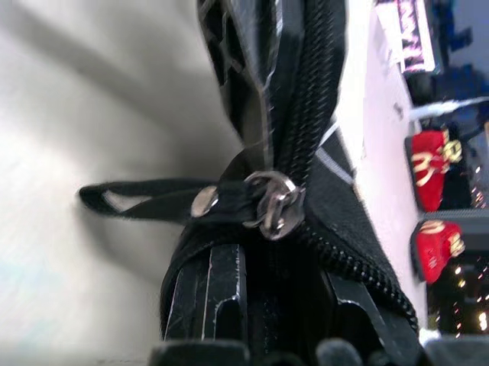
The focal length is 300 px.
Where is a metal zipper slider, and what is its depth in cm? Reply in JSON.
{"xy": [280, 206], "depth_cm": 6.4}
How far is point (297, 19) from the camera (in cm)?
6.9
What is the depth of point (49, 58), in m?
0.114
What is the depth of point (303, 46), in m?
0.070
